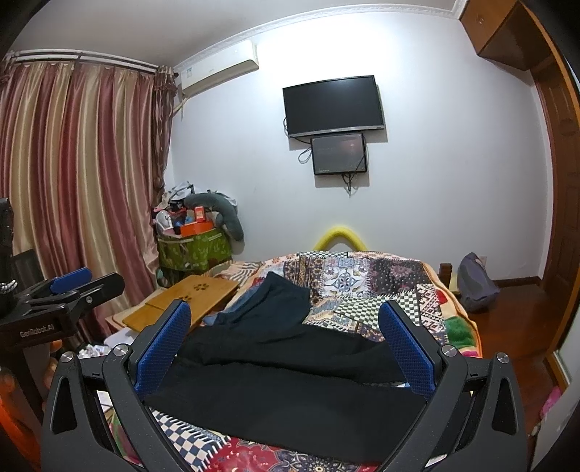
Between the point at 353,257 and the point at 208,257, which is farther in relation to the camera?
the point at 208,257

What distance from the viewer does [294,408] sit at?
10.95 inches

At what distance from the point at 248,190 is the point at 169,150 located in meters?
1.10

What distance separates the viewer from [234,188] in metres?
1.92

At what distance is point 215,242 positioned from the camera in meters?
1.82

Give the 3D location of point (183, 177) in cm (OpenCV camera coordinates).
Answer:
(-102.9, -65.4, 209.0)

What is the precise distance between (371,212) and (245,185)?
1.06m

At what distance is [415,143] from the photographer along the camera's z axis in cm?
130.0

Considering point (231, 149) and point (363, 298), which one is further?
point (231, 149)

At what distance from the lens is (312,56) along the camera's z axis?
1352 millimetres

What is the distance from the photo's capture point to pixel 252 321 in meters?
0.66

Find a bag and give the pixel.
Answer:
[475,283]

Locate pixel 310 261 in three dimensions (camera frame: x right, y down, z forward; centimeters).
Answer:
(11.7, 9.2, 99.7)

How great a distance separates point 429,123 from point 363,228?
3.201ft

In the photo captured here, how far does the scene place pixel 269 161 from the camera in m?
1.74

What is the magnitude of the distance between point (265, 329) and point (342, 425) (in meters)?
0.41

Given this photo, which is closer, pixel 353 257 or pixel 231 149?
pixel 353 257

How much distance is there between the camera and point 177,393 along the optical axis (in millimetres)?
311
